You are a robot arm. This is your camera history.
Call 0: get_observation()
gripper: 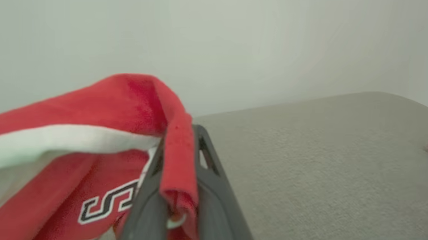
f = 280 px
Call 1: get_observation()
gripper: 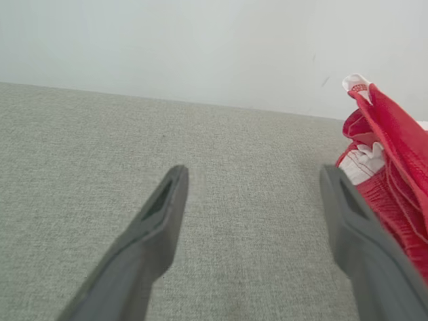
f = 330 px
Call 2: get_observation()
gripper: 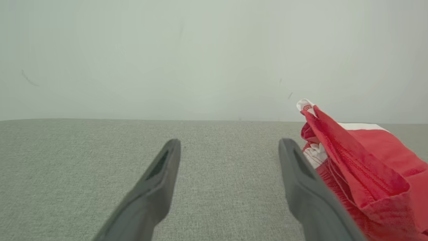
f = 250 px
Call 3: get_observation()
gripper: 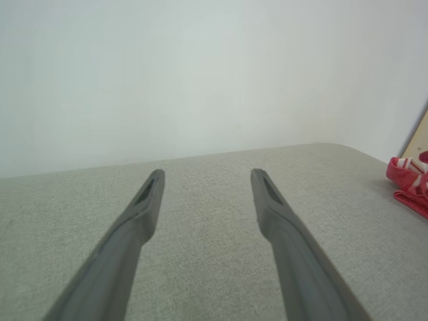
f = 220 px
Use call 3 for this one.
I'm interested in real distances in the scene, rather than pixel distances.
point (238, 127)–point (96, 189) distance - 40 centimeters
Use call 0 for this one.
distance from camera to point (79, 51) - 43 centimeters
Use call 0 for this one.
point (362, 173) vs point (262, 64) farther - point (262, 64)
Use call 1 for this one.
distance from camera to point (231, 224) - 21 centimeters
